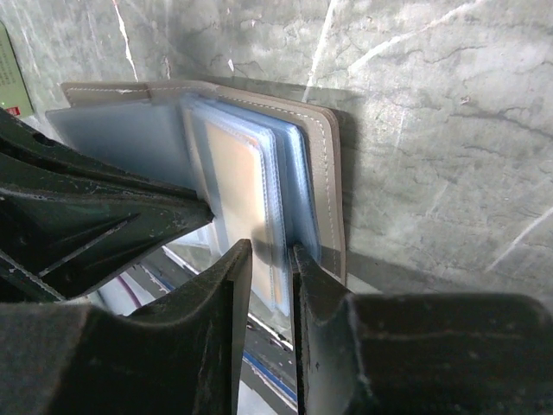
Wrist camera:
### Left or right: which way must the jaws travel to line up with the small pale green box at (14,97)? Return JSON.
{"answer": "left"}

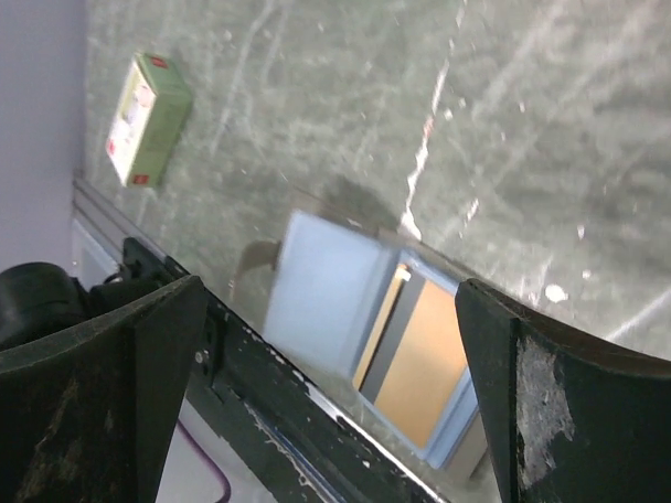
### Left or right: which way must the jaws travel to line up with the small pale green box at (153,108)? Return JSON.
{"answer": "left"}

